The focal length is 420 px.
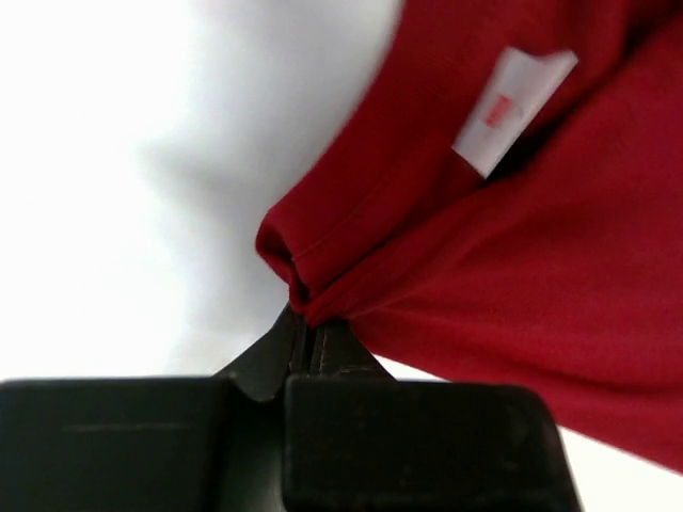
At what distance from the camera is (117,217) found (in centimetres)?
13.5

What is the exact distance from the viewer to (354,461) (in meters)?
0.03

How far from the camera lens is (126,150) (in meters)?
0.12

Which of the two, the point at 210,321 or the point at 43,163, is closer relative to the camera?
the point at 43,163

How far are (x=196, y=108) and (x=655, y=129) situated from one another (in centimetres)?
11.0

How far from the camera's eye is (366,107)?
10.2 centimetres

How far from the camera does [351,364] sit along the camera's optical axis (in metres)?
0.09

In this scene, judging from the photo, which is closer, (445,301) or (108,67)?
(108,67)

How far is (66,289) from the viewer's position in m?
0.16

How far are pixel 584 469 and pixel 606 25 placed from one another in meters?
0.20

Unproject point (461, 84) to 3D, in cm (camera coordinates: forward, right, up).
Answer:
(9.7, 3.0, 4.1)

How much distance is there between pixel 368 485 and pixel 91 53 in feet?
0.38

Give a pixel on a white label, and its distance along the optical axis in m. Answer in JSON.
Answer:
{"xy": [512, 107], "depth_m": 0.096}

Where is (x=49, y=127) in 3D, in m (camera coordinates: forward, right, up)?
(0.116, -0.079, 0.037)

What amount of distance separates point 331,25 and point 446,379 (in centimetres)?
11.6

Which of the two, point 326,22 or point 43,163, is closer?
point 326,22

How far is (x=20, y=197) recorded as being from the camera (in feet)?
0.44

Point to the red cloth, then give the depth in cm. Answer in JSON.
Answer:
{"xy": [491, 267], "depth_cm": 12.1}

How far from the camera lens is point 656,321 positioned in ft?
0.42
